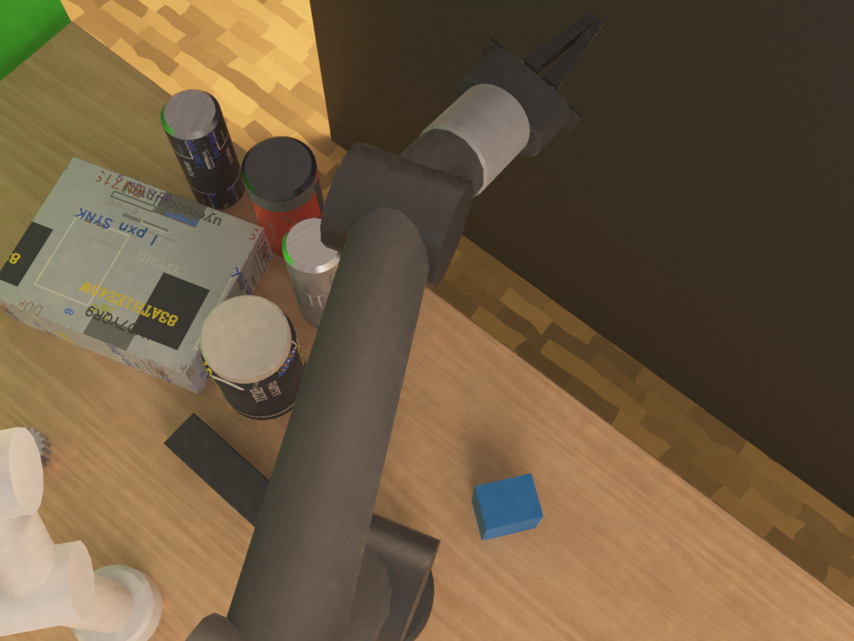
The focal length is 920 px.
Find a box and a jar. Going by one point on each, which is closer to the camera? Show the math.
Box: at (130, 271), depth ≈ 82.9 cm
Jar: at (252, 356), depth ≈ 73.9 cm
Comparison: 73.9 < 82.9
Closer to the camera: jar
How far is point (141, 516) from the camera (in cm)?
80.5
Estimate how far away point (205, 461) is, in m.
0.792
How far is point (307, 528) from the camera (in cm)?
48.5
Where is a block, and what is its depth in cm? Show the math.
Pixel: (507, 506)
Edges: (475, 514), (538, 499)
Size in pixels = sqrt((538 - 475)^2 + (514 - 499)^2) = 65 px
Real size ≈ 5.4 cm
Distance = focal length * real size / size in pixels = 920 * 5.4 / 65 = 76.4 cm
